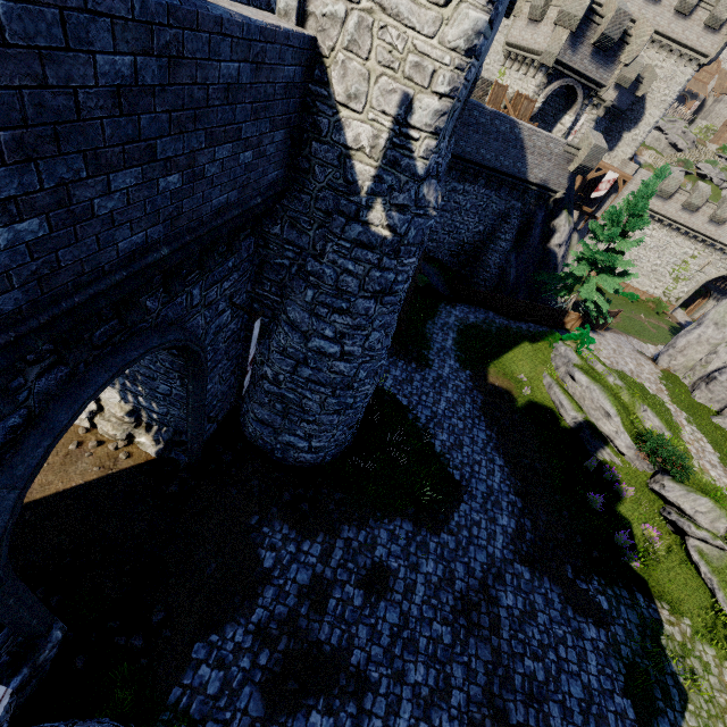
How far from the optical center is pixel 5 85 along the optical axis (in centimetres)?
250

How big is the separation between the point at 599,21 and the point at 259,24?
27.6 meters

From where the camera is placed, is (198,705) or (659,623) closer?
(198,705)

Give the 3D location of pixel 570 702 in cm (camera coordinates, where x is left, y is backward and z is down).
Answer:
(-571, -1002, 934)

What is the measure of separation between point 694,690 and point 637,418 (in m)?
10.6

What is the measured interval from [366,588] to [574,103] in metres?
32.1

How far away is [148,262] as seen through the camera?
461 cm

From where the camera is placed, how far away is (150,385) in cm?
991

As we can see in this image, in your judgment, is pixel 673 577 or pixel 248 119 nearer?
pixel 248 119

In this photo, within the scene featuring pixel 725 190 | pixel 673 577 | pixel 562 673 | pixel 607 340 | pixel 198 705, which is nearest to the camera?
pixel 198 705

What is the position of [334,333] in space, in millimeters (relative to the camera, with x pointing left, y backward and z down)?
(770, -9664, -800)

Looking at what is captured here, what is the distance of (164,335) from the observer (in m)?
6.49

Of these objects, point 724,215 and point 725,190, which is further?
point 725,190

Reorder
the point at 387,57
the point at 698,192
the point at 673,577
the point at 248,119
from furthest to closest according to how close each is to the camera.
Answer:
the point at 698,192
the point at 673,577
the point at 387,57
the point at 248,119

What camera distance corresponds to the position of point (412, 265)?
9.12m

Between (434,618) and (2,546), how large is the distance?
34.0ft

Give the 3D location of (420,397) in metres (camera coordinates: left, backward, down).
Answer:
(-2.73, -17.31, 1.60)

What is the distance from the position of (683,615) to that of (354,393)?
14309 mm

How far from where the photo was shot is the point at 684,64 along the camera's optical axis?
1374 inches

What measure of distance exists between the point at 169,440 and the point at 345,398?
5449mm

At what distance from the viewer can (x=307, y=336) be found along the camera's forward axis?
9984mm

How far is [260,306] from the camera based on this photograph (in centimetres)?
1049

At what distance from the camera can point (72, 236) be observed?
11.5ft
